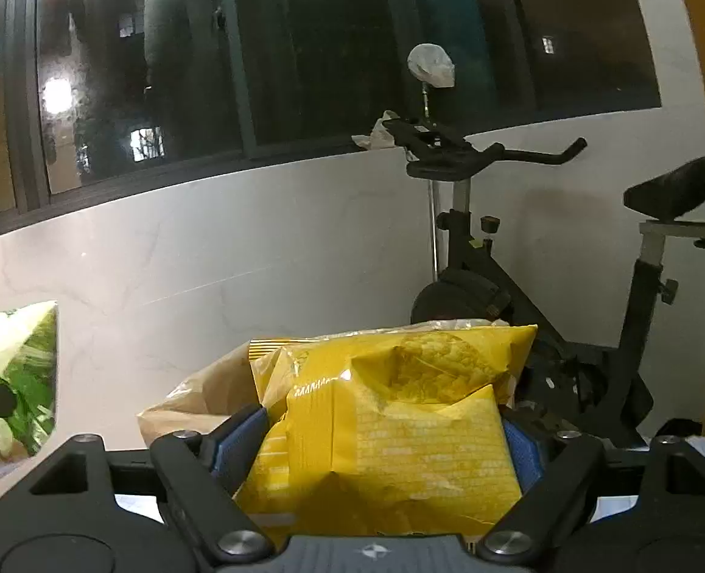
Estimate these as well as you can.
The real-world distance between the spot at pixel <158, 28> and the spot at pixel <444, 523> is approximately 1.61m.
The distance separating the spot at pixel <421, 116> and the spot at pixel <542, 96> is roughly 0.52m.
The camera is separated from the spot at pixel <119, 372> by 1.13m.
